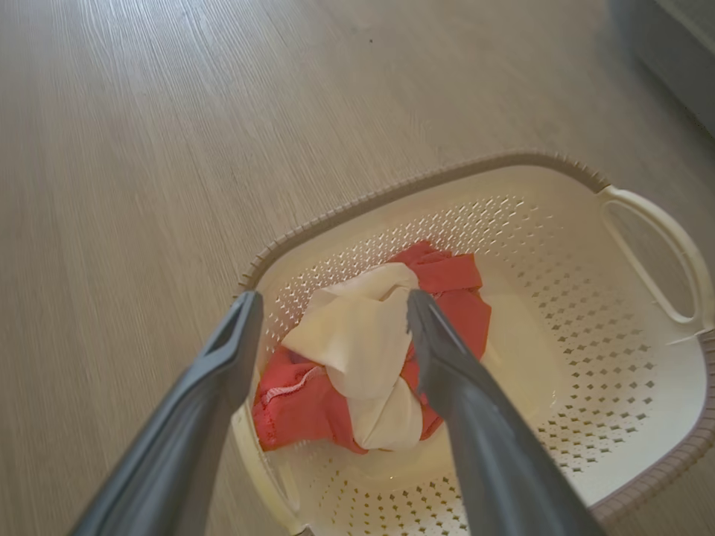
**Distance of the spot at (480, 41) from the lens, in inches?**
20.7 in.

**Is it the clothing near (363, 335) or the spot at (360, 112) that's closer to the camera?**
The clothing near (363, 335).

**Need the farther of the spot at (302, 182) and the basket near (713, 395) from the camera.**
The spot at (302, 182).

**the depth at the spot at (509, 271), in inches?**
15.2 in.

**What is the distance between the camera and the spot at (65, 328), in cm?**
39.7 cm.

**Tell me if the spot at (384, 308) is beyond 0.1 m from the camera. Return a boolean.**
True

